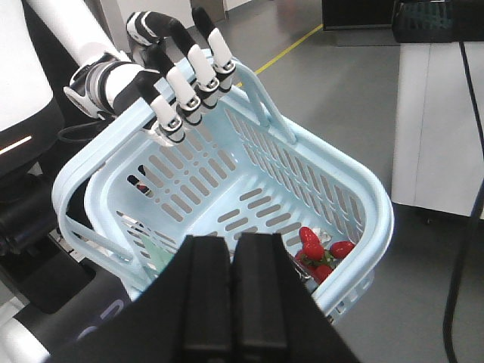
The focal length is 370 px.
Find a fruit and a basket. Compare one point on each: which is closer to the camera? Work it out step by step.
Fruit: pixel (340, 249), depth: about 42.0 cm
Basket: pixel (247, 170), depth: about 54.8 cm
Compare the depths: 42.0 < 54.8
Closer to the camera: fruit
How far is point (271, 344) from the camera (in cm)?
7.2
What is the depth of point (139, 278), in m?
0.334
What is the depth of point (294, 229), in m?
0.482
